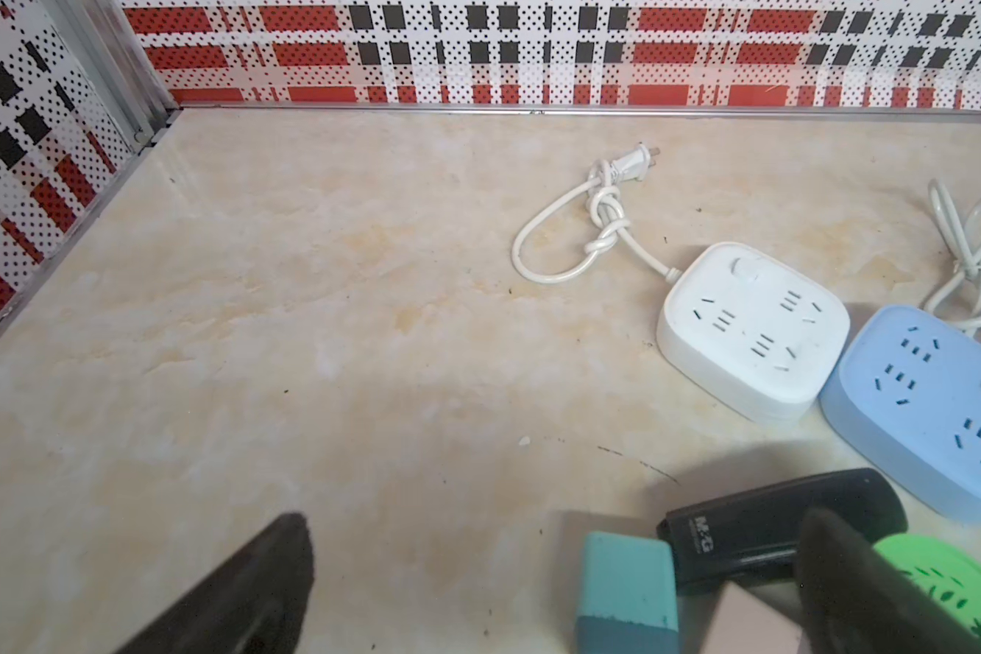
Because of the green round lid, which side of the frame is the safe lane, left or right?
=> left
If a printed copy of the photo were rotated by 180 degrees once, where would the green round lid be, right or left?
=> left
